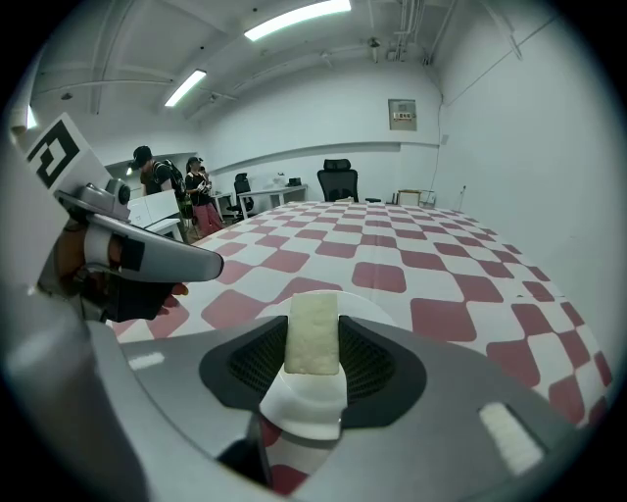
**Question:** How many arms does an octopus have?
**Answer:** Eight arms

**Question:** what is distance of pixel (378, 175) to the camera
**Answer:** Pixel (378, 175) lies at roughly 2.37 m from the camera.

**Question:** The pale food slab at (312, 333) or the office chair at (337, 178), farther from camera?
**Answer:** Comparing how far the pale food slab at (312, 333) and the office chair at (337, 178) are from the camera, the farther is the office chair.

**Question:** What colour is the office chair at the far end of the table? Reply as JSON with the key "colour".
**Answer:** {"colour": "black"}

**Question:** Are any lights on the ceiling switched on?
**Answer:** Yes, they are on

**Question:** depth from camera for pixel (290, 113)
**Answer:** The range from the camera to pixel (290, 113) is 2.23 m.

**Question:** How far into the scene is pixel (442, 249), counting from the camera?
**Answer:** Measured from the camera, pixel (442, 249) is 0.28 m away.

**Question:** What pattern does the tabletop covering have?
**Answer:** A wavy checkered pattern

